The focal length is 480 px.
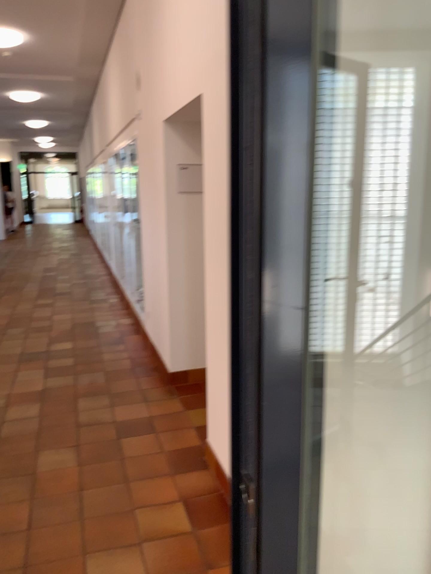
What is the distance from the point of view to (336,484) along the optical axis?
1.45 m

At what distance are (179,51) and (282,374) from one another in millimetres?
2497

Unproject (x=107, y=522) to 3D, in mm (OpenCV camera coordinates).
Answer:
(-523, 1186, 2359)

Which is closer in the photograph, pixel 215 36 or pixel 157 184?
pixel 215 36

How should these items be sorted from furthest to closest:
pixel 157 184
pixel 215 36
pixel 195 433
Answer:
pixel 157 184 > pixel 195 433 > pixel 215 36

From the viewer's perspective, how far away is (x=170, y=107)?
9.68 ft

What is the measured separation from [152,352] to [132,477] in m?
1.98

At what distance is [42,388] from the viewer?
3.94 m

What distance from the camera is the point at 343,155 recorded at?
1.17 metres

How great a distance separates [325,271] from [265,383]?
643 mm

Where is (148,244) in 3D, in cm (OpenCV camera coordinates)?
(-57, -31, 411)

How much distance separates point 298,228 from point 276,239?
4cm

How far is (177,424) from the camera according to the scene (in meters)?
3.32

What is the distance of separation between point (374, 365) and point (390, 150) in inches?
20.4

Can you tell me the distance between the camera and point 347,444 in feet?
4.49

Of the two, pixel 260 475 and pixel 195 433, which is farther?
pixel 195 433

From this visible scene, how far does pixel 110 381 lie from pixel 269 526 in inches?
141

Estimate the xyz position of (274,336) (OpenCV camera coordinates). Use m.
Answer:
(0.08, 0.07, 0.64)

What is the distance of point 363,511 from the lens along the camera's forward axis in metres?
1.34

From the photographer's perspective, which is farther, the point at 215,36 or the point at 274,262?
the point at 215,36

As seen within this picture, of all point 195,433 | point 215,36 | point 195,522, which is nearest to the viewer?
point 215,36

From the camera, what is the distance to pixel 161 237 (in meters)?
3.77

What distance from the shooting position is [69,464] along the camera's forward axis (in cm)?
288
